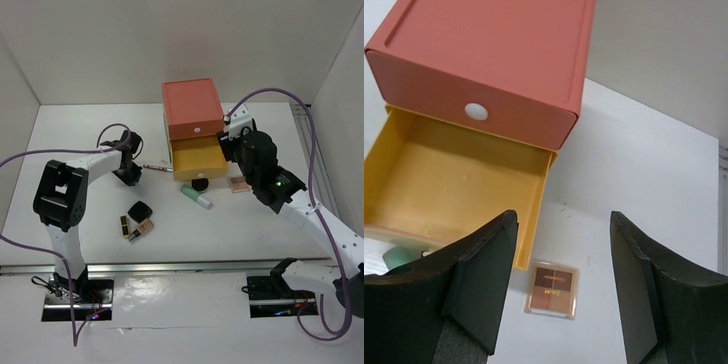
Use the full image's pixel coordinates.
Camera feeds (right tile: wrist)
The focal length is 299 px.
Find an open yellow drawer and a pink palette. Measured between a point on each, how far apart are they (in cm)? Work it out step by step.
Open yellow drawer: pixel (446, 182), depth ≈ 35.7 cm
Pink palette: pixel (550, 289), depth ≈ 40.9 cm
Difference in the image plane ≈ 19.1 cm
Depth difference = 40.9 - 35.7 = 5.2 cm
Total distance = sqrt(difference in the image plane^2 + depth difference^2) = sqrt(19.1^2 + 5.2^2) = 19.8 cm
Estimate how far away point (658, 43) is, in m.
0.507
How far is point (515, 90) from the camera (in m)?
0.264
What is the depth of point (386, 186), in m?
0.333
